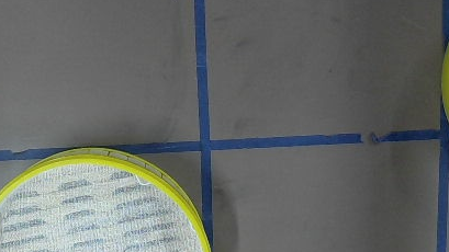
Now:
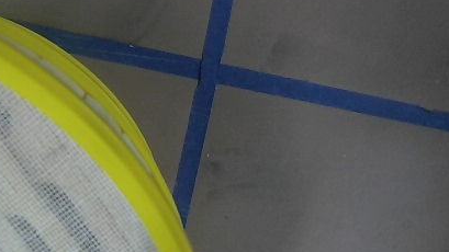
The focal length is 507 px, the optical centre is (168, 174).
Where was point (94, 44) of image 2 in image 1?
[147, 147]
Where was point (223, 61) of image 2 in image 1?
[211, 139]
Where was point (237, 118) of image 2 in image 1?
[225, 165]
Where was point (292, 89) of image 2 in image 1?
[250, 143]
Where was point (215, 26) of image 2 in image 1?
[203, 123]
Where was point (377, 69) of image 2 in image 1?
[292, 122]
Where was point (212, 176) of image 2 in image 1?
[220, 196]
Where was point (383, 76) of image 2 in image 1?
[297, 125]
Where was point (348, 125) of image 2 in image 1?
[285, 154]
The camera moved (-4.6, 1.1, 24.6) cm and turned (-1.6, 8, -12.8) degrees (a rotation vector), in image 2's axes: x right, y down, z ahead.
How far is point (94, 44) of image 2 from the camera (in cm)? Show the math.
Match in image 1: (147, 147)
Lens distortion: small
Without the rotation = (147, 147) rotated by (1.6, -8, 12.8) degrees = (84, 120)
Disparity in y = 120 − 44 = 76 px
Pixels from centre = 120 − 174 = -54 px
Depth = (focal length × move down − pixels from centre × move ahead) / disparity = (507 × 1.1 − (-54) × 24.6) / 76 = (557.7 − (-1328.4)) / 76 = 1886.1 / 76 = 24.8 cm
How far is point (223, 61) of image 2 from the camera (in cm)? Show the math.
Match in image 1: (211, 139)
Lens distortion: small
Without the rotation = (211, 139) rotated by (1.6, -8, 12.8) degrees = (149, 127)
Disparity in x = 149 − 223 = -74 px
Pixels from centre = 149 − 168 = -19 px
Depth = (focal length × move right − pixels from centre × move ahead) / disparity = (507 × (-4.6) − (-19) × 24.6) / (-74) = (-2332.2 − (-467.4)) / (-74) = -1864.8 / (-74) = 25.2 cm
